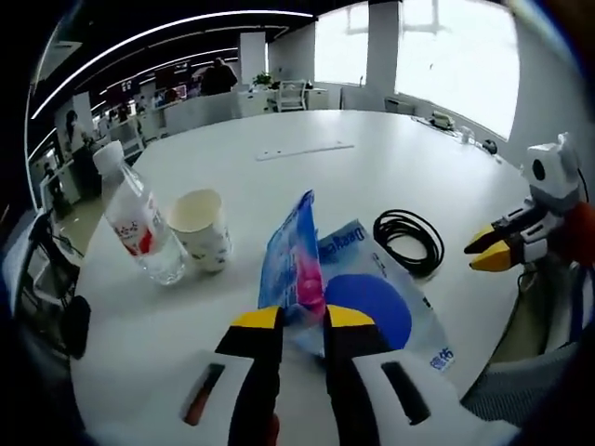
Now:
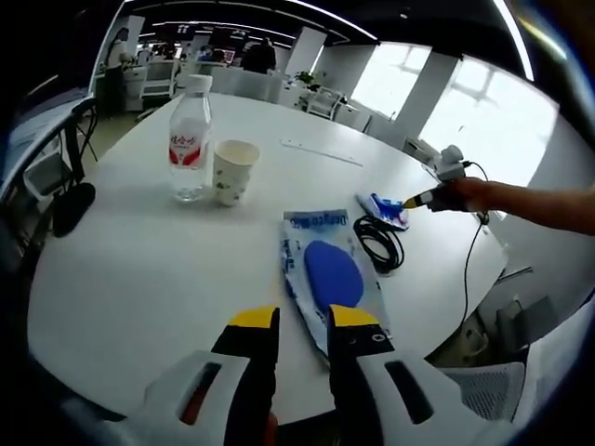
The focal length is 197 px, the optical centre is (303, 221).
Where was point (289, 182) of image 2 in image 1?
[279, 205]
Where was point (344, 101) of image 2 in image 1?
[310, 86]
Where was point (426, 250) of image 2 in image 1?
[459, 217]
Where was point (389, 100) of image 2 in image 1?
[352, 67]
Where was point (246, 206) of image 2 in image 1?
[237, 261]
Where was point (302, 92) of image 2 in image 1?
[267, 94]
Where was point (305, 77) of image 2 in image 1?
[263, 79]
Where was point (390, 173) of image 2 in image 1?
[386, 140]
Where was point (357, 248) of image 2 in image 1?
[387, 262]
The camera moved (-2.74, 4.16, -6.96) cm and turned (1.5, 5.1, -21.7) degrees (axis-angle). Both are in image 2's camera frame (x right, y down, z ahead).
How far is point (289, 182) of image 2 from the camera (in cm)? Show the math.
Match in image 1: (279, 205)
Lens distortion: small
Without the rotation = (279, 205) rotated by (-1.5, -5.1, 21.7) degrees = (268, 199)
Shift in x = 268 − 289 = -21 px
Pixels from centre = 268 − 303 = -35 px
Depth = (focal length × move right − pixels from centre × move ahead) / shift = (197 × (-2.74) − (-35) × (-6.96)) / (-21) = (-539.78 − 243.6) / (-21) = -783.38 / (-21) = 37.3 cm
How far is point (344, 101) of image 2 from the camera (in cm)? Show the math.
Match in image 1: (310, 86)
Lens distortion: too large to triangulate
Depth by eye ≈ 295.3 cm
